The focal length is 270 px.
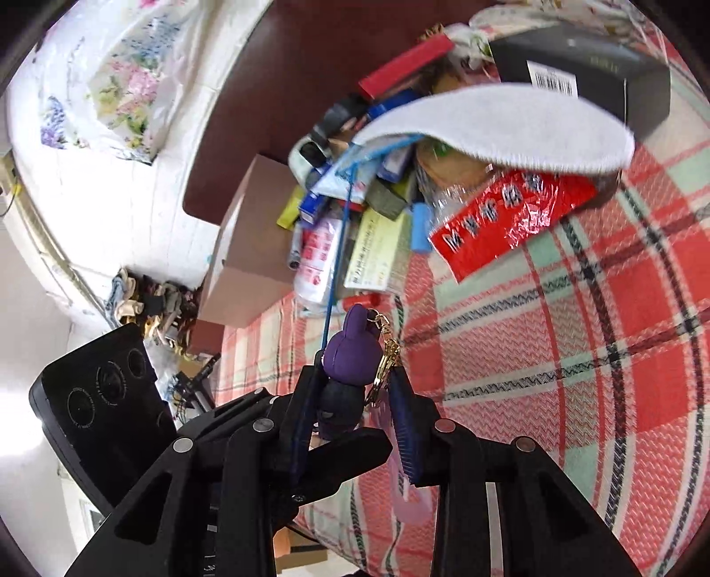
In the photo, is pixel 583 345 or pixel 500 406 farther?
pixel 500 406

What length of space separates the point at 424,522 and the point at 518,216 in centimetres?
20.2

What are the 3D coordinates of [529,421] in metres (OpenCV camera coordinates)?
(0.095, 0.064, 0.115)

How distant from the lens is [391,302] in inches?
9.51

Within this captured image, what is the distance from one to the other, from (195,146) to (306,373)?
58.8cm

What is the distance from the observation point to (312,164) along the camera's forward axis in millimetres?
259

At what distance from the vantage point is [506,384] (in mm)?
135

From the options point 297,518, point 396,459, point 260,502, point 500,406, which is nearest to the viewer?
point 260,502

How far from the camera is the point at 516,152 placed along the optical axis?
9.8 centimetres

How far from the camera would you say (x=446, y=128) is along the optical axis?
13.6 cm

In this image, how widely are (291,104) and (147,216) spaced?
568 mm

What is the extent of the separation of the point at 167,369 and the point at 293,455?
1.62 meters

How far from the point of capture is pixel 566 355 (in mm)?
110

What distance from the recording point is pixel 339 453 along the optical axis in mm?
90

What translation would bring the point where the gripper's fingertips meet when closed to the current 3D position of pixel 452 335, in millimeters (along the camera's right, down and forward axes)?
(68, -14, 50)

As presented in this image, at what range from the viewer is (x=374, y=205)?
22.5cm

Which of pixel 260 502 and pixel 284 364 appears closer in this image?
pixel 260 502

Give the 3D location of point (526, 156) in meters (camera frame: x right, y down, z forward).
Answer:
(0.080, -0.067, 0.094)

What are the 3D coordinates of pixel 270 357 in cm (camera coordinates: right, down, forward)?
(-14.1, 9.3, 44.6)

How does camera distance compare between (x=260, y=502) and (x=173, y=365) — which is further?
(x=173, y=365)

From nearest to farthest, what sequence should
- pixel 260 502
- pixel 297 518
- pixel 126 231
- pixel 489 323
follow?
pixel 260 502
pixel 489 323
pixel 297 518
pixel 126 231

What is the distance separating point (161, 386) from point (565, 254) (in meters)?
1.73

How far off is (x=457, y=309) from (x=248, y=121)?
472 millimetres

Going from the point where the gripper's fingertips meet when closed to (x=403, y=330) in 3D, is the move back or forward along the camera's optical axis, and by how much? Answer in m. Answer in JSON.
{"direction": "forward", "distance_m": 0.091}

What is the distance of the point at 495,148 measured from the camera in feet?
0.35

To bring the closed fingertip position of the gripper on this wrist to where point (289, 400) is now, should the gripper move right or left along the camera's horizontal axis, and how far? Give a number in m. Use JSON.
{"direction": "left", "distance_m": 0.025}

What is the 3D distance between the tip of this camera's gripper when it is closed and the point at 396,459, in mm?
105
